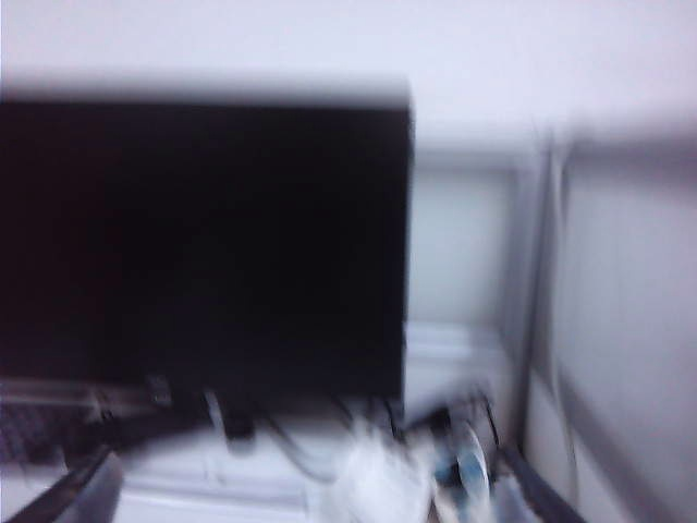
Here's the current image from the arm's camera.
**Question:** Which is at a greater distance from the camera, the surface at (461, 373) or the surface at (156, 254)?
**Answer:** the surface at (461, 373)

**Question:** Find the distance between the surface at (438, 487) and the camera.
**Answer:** ~23.6 inches

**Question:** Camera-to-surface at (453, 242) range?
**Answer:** ~27.4 inches

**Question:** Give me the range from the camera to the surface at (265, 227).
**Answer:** ~20.3 inches

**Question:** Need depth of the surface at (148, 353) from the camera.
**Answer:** ~21.9 inches

